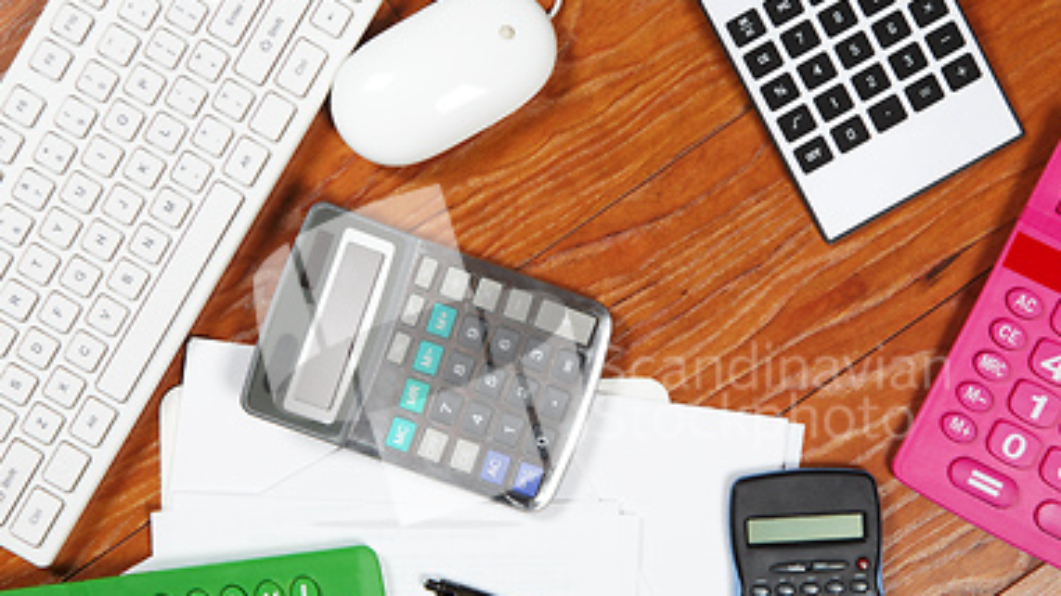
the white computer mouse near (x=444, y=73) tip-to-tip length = 0.107 m.
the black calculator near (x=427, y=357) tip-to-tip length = 0.160 m.
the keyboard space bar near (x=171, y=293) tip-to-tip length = 0.108 m.
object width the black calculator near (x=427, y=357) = 0.106 m.
